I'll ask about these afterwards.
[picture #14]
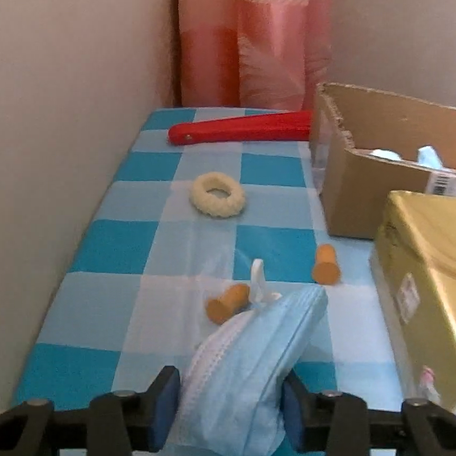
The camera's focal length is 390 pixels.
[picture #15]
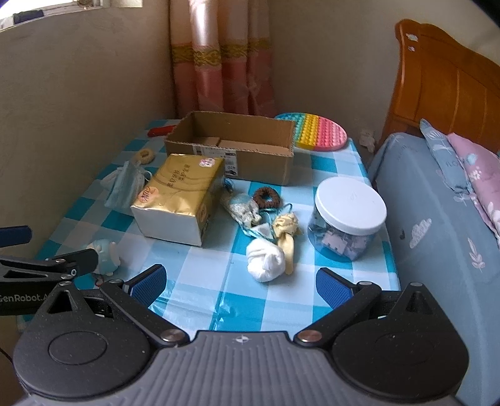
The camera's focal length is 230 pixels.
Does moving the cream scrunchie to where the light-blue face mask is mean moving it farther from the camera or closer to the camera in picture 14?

closer

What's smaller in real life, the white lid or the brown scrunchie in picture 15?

the brown scrunchie

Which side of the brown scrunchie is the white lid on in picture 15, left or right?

right

